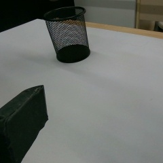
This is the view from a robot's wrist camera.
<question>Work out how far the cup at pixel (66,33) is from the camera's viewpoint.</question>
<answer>~30.0cm</answer>
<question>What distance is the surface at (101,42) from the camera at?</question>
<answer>~40.0cm</answer>
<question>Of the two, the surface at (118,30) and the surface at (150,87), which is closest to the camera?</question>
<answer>The surface at (150,87)</answer>
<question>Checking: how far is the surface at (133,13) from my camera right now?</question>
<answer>~135.8cm</answer>
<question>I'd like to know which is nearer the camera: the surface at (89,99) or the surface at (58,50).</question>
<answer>The surface at (89,99)</answer>
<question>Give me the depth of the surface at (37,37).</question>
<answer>~49.6cm</answer>
